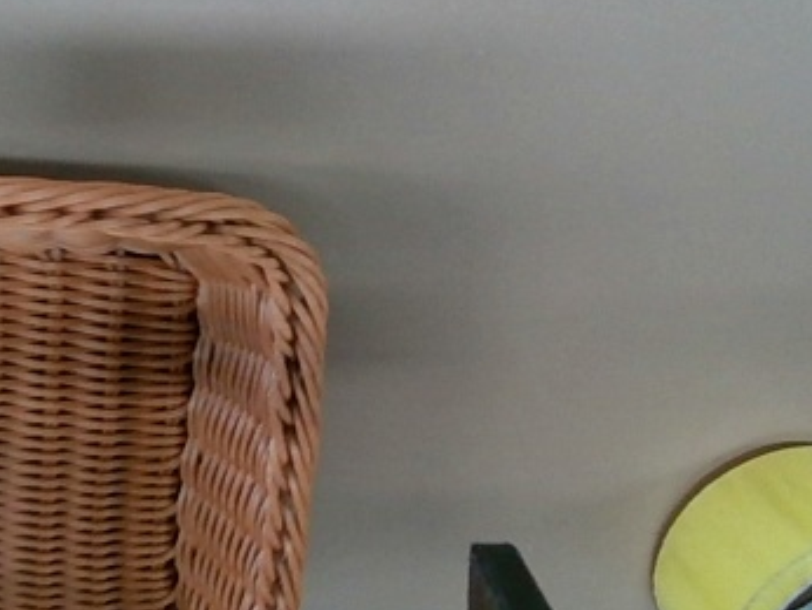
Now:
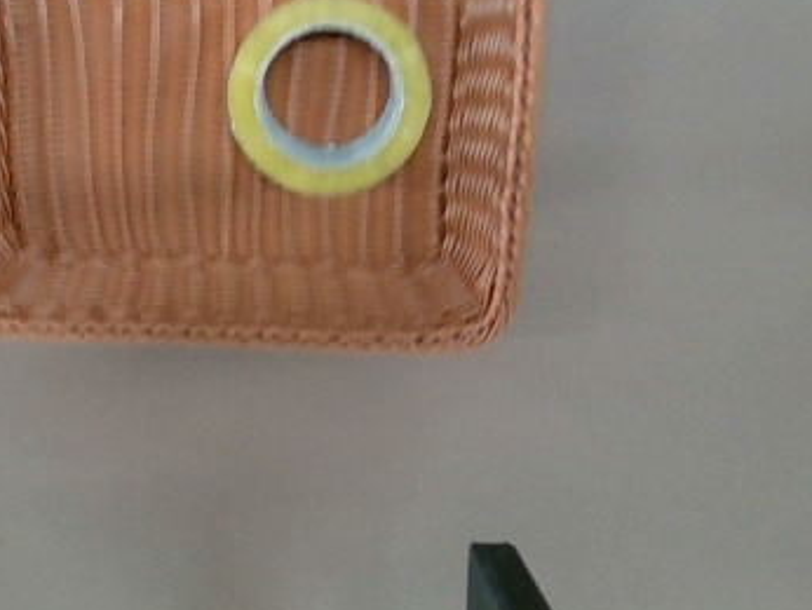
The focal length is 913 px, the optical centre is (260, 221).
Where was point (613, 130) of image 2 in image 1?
[441, 462]
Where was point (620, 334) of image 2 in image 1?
out of view
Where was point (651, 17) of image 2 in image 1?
[505, 303]
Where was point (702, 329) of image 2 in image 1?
out of view
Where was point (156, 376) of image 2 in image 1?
out of view
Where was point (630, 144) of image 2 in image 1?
[465, 482]
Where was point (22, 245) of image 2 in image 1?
out of view
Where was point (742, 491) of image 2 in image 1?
out of view
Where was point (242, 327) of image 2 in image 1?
out of view
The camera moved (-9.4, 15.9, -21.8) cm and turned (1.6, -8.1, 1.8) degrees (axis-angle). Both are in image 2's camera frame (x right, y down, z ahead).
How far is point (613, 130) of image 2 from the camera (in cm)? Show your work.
In image 1: (441, 462)
Lens distortion: small
Without the rotation = (441, 462) rotated by (-1.6, 8.1, -1.8) degrees = (590, 492)
Parallax in y = 492 - 130 = 362 px
Pixels from centre = 492 - 221 = 271 px
Depth = (focal length * move down - pixels from centre * move ahead) / parallax = (913 * 15.9 - 271 * (-21.8)) / 362 = (14516.7 - (-5907.8)) / 362 = 20424.5 / 362 = 56.4 cm
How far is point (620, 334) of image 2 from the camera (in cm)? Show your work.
In image 1: out of view, so can't triangulate
Estimated depth ~ 59.6 cm
